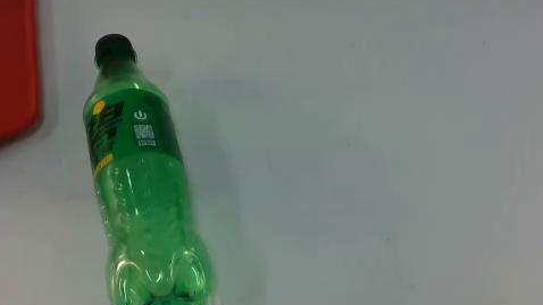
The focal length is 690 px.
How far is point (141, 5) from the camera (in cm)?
63.0
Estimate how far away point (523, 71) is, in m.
0.563
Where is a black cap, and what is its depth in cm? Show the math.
Location: (114, 49)
Endpoints: (95, 52), (131, 46)
Span in the image = √((131 − 95)² + (52 − 46)²) = 36 px
Actual span ≈ 2.8 cm
Depth = focal length × actual span ÷ span in the image = 690 × 2.8 ÷ 36 = 53.7 cm
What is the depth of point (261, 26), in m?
0.608
